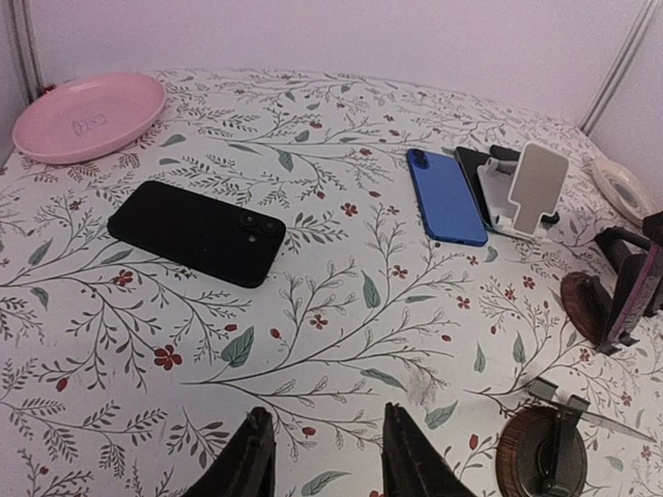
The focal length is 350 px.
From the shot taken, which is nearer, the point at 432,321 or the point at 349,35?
the point at 432,321

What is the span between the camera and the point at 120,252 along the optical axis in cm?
25.3

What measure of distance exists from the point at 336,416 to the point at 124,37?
565 millimetres

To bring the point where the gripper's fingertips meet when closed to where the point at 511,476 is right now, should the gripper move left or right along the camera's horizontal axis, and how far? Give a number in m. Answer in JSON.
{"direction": "right", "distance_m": 0.126}

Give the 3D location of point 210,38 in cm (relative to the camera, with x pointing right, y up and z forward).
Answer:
(-18.0, 31.3, 45.7)

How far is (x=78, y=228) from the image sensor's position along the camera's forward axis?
0.258m

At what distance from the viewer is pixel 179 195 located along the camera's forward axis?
0.296 m

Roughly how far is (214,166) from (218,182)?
0.026m

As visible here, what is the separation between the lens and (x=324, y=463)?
187 millimetres

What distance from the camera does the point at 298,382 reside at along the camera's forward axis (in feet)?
0.718

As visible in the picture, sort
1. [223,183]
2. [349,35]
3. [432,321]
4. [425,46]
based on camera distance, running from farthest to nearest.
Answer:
[425,46] > [349,35] > [223,183] > [432,321]

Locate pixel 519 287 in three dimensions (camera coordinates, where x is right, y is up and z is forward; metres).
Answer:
(0.188, -0.043, 0.312)

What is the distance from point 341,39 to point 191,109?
0.271m

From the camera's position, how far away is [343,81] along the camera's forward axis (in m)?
0.534

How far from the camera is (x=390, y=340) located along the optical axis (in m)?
0.252

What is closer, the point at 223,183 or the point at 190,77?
the point at 223,183

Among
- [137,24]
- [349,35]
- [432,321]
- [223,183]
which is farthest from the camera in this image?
[349,35]

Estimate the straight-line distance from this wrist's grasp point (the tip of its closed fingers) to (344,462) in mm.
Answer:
126

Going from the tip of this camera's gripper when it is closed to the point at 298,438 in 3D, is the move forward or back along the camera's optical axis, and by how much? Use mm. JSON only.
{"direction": "forward", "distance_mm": 101}

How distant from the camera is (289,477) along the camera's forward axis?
0.581 feet

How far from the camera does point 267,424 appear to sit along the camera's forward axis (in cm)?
8.7

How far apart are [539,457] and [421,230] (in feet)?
0.752

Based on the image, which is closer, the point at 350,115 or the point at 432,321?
the point at 432,321

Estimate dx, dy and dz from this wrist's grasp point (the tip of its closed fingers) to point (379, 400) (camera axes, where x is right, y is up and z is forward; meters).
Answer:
(0.034, -0.053, 0.126)

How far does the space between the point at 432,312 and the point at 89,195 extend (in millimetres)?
329

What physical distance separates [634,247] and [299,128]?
538mm

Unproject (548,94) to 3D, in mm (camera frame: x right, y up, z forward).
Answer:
(503, 341, 652)
